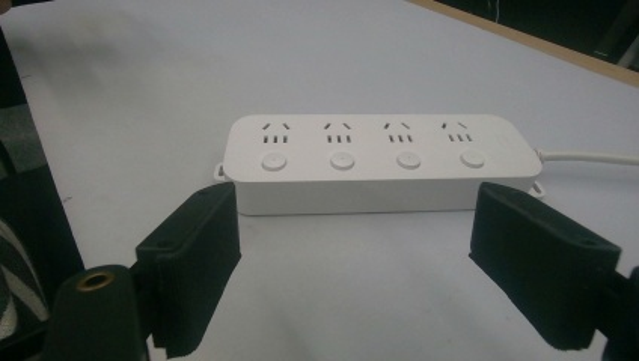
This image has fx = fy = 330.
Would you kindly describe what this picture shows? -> A white power strip with four buttons and a cable lies on a pale tabletop between two dark gripper fingers.
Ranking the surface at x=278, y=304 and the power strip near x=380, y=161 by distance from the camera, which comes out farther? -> the power strip near x=380, y=161
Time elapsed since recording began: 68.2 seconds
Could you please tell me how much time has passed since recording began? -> 68.2 seconds have passed since recording began.
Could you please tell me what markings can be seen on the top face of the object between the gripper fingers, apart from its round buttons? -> It has four groups of small, narrow dark slots.
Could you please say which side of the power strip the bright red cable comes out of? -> The cable is white, not red; it leaves from the right.
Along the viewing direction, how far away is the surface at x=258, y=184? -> 187 mm
